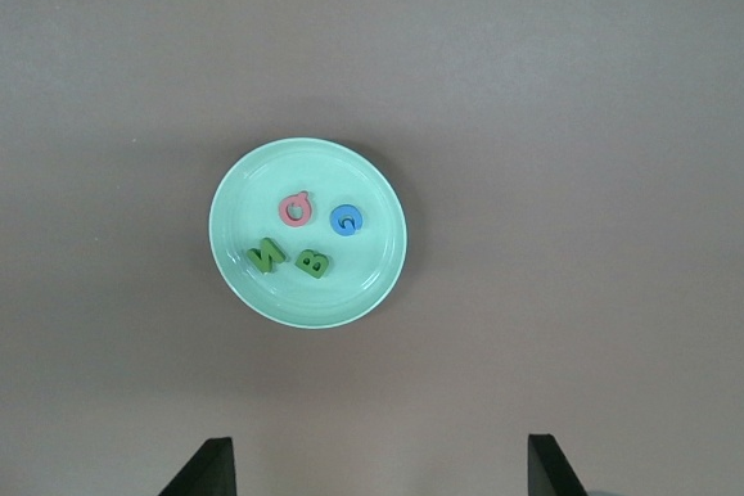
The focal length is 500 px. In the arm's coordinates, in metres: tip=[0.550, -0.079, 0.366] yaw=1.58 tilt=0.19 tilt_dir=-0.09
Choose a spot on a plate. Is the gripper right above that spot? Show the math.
Plate: at (310, 234)
Spot straight below the gripper: (407, 211)
Gap right in the picture ≈ -0.101 m
Gap up in the picture ≈ -0.022 m
Picture right, in the arm's axes = (cos(yaw), sin(yaw)) = (cos(1.58), sin(1.58)) = (-0.009, 1.000)
Picture up, in the arm's axes = (-sin(yaw), cos(yaw)) = (-1.000, -0.009)
Move = gap right · picture right + gap up · picture up = -0.101 · (-0.009, 1.000) + (-0.022) · (-1.000, -0.009) = (0.023, -0.101) m
Target = tip + move = (0.550, -0.079) + (0.023, -0.101) = (0.573, -0.180) m
Length of the move = √(0.023² + (-0.101)²) = 0.104 m
Lined up (within 0.02 m)? 0.104 ≥ 0.02, so no
